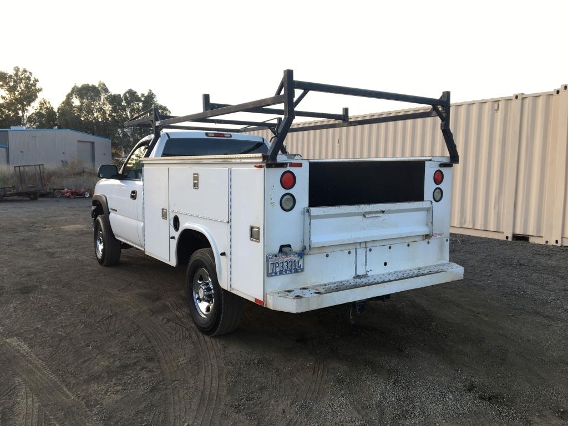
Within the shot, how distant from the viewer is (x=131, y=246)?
680cm

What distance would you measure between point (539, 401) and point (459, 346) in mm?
1050

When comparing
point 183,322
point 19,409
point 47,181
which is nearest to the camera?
point 19,409

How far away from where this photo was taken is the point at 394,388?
11.9 ft

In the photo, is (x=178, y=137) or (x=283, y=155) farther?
(x=178, y=137)

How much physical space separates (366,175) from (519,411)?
2221 mm

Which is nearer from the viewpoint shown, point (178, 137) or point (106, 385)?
point (106, 385)

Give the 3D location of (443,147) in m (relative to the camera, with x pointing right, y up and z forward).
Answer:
(3.65, 1.49, 10.53)

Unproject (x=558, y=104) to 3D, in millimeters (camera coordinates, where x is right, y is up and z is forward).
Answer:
(4980, 1969, 8359)

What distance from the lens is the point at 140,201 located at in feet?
19.7

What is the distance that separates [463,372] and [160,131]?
15.0 ft

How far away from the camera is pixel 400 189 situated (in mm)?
4473

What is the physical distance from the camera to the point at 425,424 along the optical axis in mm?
3127

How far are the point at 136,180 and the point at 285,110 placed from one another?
11.1 ft

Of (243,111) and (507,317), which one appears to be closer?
(243,111)

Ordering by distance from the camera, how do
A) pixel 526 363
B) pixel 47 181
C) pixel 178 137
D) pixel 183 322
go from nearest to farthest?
pixel 526 363 → pixel 183 322 → pixel 178 137 → pixel 47 181

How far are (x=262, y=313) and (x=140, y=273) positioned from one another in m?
2.86

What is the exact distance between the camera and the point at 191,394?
11.6 ft

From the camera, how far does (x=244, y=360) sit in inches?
162

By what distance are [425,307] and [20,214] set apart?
14.9 meters

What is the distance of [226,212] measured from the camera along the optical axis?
4043 mm

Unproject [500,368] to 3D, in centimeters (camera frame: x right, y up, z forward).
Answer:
(187, -134, 397)

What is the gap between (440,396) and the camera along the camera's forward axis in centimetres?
349
